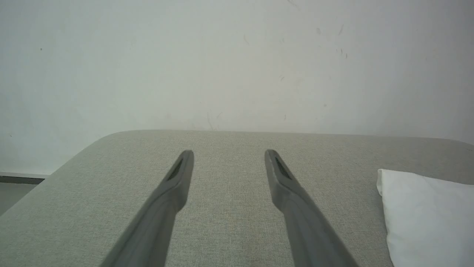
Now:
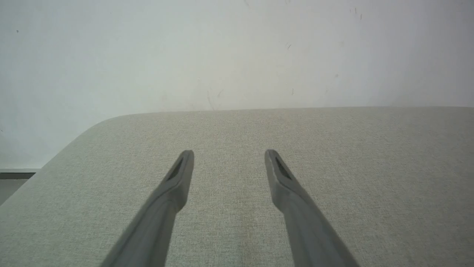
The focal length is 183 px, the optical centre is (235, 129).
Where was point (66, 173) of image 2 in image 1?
[75, 180]
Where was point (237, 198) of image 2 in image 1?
[224, 210]
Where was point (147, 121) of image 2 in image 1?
[150, 137]
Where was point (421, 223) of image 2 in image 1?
[379, 240]
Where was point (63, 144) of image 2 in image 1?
[66, 153]
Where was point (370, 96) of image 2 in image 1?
[357, 125]
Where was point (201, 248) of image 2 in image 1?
[190, 250]
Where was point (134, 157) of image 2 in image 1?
[137, 170]
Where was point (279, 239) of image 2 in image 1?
[256, 246]
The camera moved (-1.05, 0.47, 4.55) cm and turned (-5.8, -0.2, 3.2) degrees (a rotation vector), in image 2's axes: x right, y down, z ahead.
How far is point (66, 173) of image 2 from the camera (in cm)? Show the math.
In image 1: (75, 180)
Lens distortion: too large to triangulate
Depth by eye: about 27.3 cm
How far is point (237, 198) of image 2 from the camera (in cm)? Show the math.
In image 1: (224, 210)
Lens distortion: small
Corrected for the turn = (224, 210) rotated by (5.8, 0.2, -3.2) degrees = (229, 189)
Disparity in y = 189 - 198 = -9 px, too small to triangulate
Depth by eye: about 21.0 cm
